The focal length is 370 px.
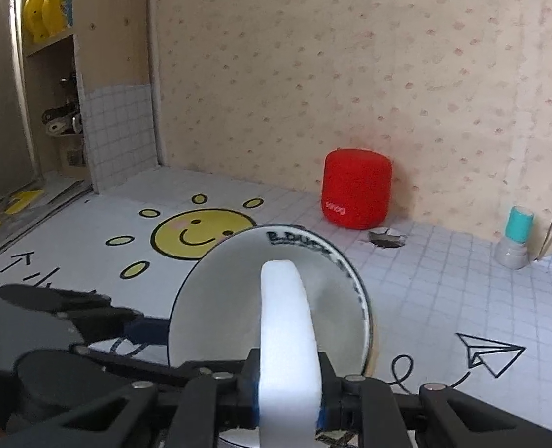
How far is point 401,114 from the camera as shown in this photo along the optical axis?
39.5cm

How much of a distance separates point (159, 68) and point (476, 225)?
523mm

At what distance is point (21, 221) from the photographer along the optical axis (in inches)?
17.48

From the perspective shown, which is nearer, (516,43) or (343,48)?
(516,43)

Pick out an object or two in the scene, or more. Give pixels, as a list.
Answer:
- white sponge (285,325)

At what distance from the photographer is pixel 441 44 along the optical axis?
1.099 ft

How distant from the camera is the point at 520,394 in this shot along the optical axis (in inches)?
7.67

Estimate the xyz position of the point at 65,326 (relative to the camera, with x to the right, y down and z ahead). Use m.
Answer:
(-0.108, 0.049, 0.159)

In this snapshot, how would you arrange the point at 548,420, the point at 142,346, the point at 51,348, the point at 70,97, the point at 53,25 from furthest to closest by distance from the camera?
the point at 70,97
the point at 53,25
the point at 142,346
the point at 548,420
the point at 51,348

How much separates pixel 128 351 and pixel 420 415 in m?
0.227

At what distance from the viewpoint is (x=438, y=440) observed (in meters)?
0.063

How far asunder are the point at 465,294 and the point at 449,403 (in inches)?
10.49

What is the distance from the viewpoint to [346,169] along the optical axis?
1.280 feet

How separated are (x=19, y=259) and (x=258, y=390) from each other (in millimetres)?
409

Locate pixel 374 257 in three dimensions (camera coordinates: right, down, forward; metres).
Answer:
(0.100, 0.033, 0.363)

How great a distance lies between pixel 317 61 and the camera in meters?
0.418

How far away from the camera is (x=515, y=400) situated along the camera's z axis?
19.2 centimetres

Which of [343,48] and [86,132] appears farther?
[86,132]
